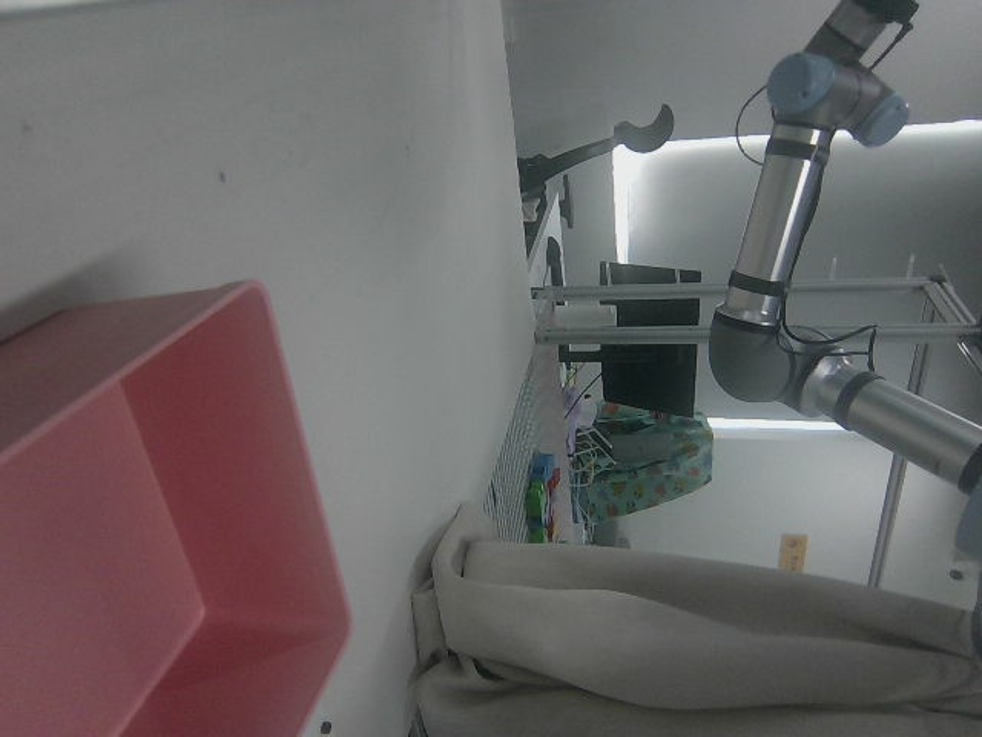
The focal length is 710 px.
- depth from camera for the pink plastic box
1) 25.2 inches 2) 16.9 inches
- 2
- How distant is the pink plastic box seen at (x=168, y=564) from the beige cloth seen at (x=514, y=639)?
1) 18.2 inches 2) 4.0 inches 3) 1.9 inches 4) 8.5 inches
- 1
